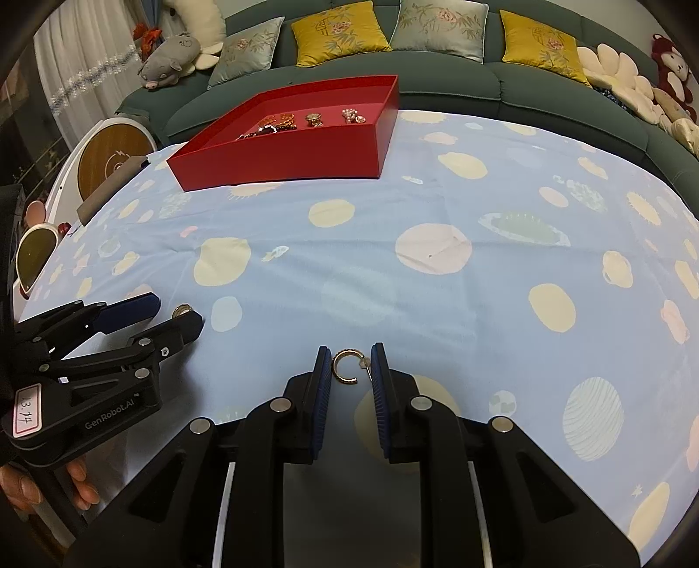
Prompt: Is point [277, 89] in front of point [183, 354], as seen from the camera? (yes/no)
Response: No

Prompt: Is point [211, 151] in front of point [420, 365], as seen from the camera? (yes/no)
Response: No

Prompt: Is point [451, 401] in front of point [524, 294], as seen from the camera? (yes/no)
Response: Yes

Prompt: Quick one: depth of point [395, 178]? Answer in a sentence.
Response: Point [395, 178] sits 214 mm from the camera.

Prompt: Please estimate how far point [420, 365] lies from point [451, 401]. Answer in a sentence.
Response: A string stretched from point [420, 365] to point [451, 401] would measure 23 mm.

